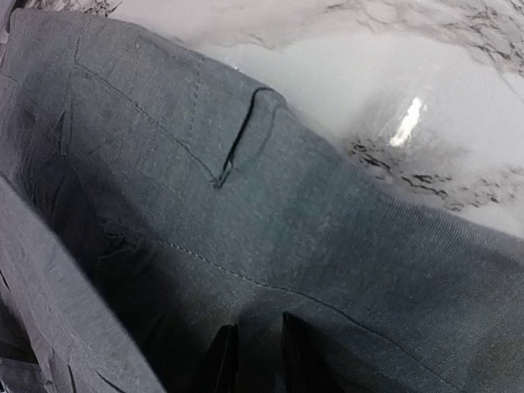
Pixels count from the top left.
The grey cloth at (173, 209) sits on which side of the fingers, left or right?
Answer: left
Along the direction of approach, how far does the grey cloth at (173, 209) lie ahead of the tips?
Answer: 0.028 m
